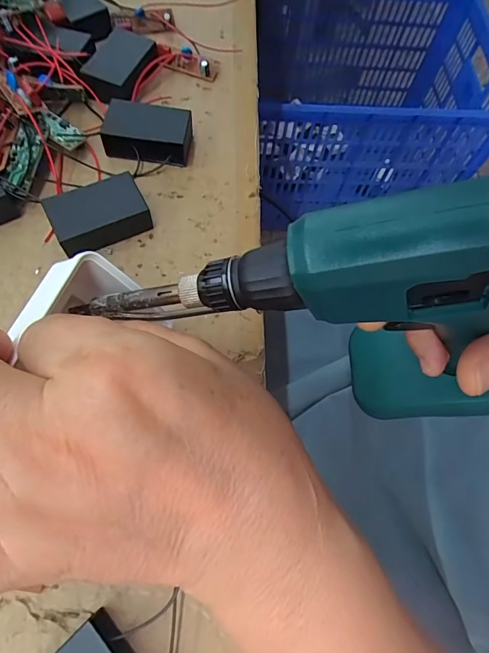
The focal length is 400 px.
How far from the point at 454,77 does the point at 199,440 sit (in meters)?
1.39

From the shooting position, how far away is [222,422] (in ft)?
0.36

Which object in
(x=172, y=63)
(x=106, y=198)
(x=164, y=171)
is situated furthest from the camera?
(x=172, y=63)

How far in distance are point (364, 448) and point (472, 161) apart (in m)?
0.93

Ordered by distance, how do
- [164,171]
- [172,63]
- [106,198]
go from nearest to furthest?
[106,198] < [164,171] < [172,63]

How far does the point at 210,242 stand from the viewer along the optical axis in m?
0.22

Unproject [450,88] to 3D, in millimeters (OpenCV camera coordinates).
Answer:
(596, -687, 1149)

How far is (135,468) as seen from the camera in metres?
0.10

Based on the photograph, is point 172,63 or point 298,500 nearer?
point 298,500

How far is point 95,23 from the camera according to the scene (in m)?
0.28

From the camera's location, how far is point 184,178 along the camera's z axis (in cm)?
23.9

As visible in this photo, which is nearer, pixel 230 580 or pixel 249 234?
pixel 230 580

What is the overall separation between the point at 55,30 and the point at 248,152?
5.87 inches

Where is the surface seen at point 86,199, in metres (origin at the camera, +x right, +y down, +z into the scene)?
(-0.083, -0.067, 0.210)

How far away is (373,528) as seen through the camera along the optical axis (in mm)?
317

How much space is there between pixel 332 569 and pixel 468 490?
0.693 feet

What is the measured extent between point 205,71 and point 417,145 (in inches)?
32.06

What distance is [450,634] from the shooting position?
292 millimetres

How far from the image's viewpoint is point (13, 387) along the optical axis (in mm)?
98

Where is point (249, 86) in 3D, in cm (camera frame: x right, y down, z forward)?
(0.4, -16.5, 27.4)

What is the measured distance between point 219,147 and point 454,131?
84.7 centimetres

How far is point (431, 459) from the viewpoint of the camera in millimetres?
312
